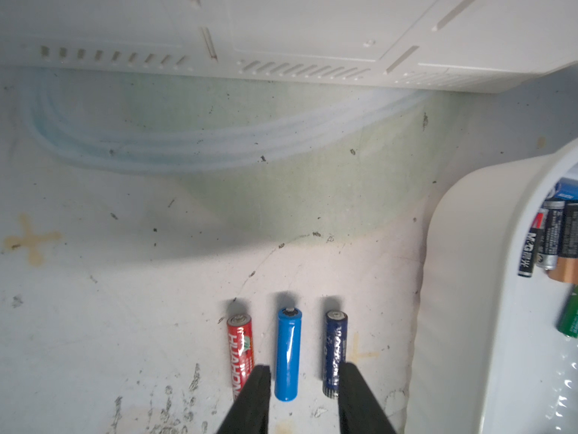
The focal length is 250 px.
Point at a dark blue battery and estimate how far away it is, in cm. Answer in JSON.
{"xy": [335, 340], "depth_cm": 14.7}
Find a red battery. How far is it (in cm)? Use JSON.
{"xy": [240, 321], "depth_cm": 13.8}
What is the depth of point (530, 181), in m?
0.094
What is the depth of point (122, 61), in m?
0.106
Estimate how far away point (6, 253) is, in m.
0.121
